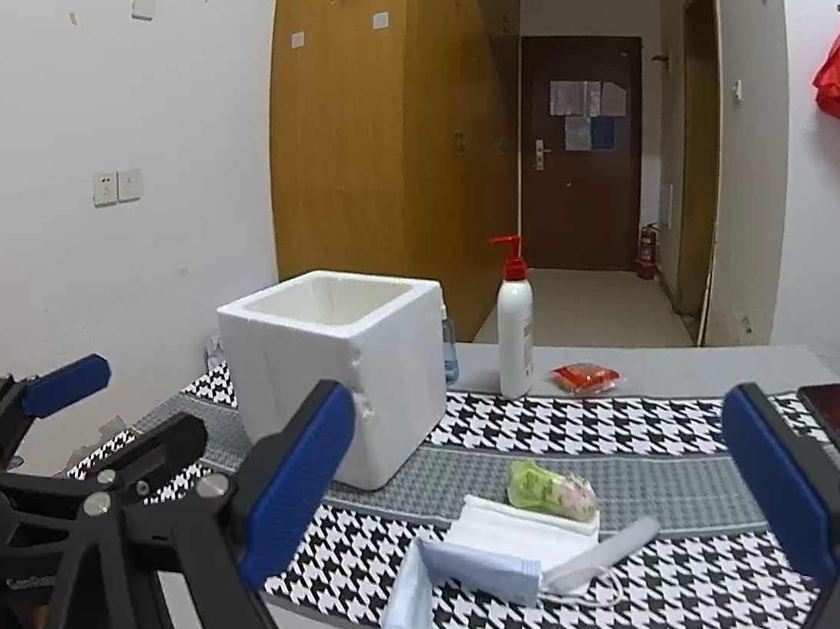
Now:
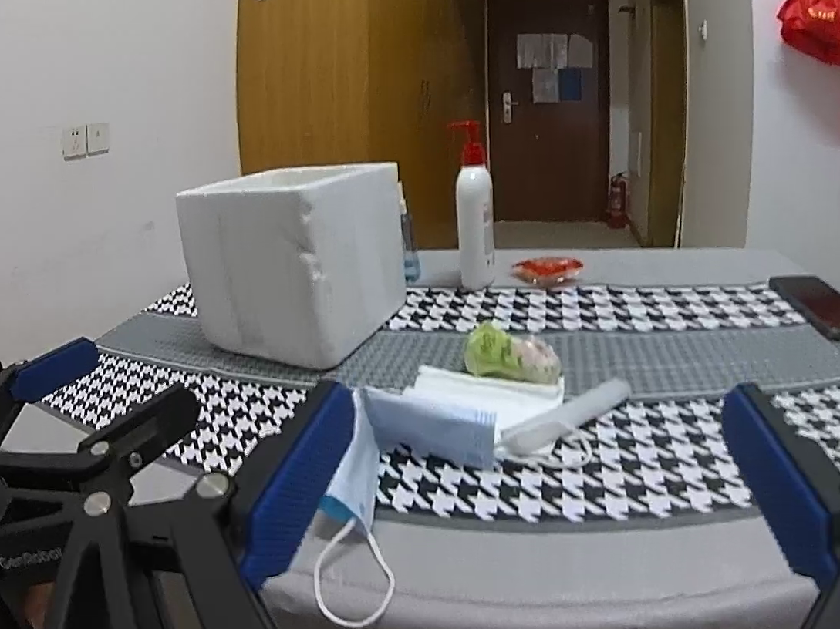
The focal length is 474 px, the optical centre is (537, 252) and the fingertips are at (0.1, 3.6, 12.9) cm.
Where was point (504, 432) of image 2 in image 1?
[545, 575]
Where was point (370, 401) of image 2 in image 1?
[425, 549]
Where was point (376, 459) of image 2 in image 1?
[430, 594]
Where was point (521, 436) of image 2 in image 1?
[560, 579]
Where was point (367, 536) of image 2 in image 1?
out of view
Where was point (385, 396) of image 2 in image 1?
[439, 545]
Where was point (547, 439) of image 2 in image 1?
[584, 580]
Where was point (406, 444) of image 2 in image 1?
[456, 579]
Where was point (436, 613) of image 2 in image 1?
out of view
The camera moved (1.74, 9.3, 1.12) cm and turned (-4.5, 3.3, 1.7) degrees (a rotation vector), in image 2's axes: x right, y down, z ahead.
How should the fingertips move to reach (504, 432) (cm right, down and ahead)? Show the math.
Match in image 1: (545, 575)
Lens distortion: too large to triangulate
Estimated depth ≈ 29.4 cm
Right of the camera ≈ -2.2 cm
Down from the camera ≈ 11.7 cm
Offset = (right, down, depth) - fingertips = (-2.2, 11.7, 29.4) - (0.1, 3.6, 12.9) = (-2.3, 8.1, 16.5) cm
If I closed now, would that point be between the fingertips? no
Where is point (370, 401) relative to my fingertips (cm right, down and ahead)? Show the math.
Match in image 1: (425, 549)
Lens distortion: too large to triangulate
Estimated depth ≈ 27.3 cm
Right of the camera ≈ -10.4 cm
Down from the camera ≈ 9.3 cm
Offset = (right, down, depth) - fingertips = (-10.4, 9.3, 27.3) - (0.1, 3.6, 12.9) = (-10.5, 5.7, 14.4) cm
If I closed now, would that point be between the fingertips? no
